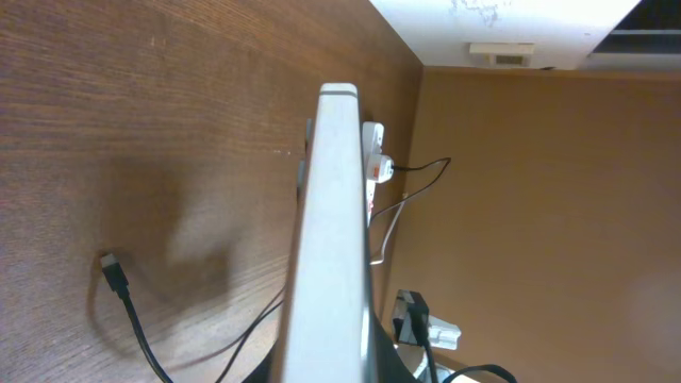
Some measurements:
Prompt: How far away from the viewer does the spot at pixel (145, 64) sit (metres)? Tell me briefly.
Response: The depth of the spot at pixel (145, 64) is 0.242 m.

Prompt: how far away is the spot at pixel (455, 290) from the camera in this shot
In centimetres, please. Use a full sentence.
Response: Relative to the camera, the spot at pixel (455, 290) sits at a depth of 95.8 cm.

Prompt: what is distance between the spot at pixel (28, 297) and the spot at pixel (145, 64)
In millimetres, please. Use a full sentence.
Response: Measured in 3D, the distance from the spot at pixel (28, 297) to the spot at pixel (145, 64) is 164 mm.

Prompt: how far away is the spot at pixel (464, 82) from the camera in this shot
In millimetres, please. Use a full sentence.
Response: The spot at pixel (464, 82) has a depth from the camera of 947 mm.

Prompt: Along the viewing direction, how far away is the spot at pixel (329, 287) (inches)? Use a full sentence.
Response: The spot at pixel (329, 287) has a depth from the camera of 2.8 in.

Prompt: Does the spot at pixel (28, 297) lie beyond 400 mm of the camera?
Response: No

